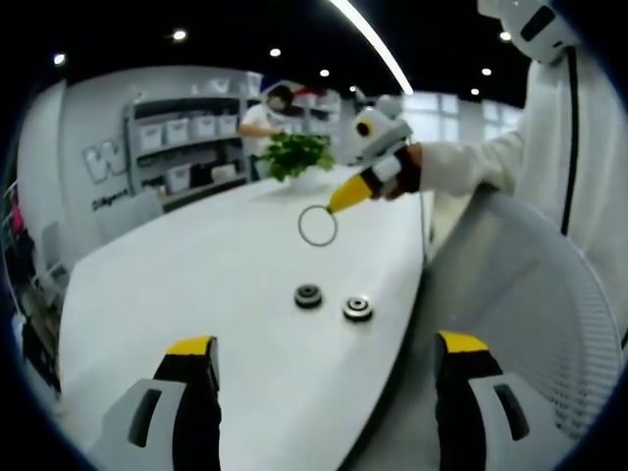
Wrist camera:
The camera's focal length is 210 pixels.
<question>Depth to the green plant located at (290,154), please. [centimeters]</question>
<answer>87.2 cm.</answer>
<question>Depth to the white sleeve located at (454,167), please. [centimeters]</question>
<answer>24.5 cm.</answer>
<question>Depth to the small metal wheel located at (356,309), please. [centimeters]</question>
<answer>27.0 cm.</answer>
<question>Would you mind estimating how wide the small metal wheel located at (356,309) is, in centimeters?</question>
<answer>4.1 cm.</answer>
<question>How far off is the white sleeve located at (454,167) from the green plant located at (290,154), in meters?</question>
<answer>0.764 m.</answer>
